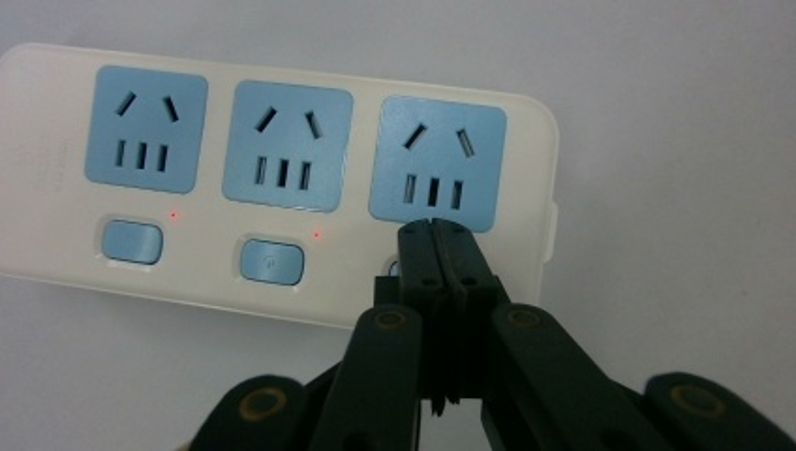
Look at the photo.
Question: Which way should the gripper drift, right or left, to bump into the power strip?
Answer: Left.

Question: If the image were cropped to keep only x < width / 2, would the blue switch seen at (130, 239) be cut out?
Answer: No.

